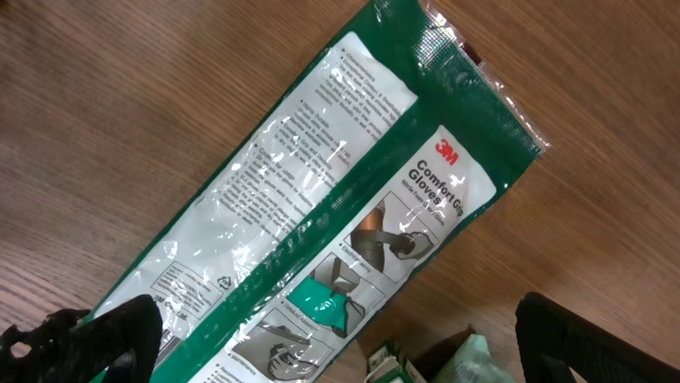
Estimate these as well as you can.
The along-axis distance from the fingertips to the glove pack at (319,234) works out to 9.3 cm.
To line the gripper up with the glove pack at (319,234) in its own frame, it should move 1.2 cm left and 3.5 cm down.
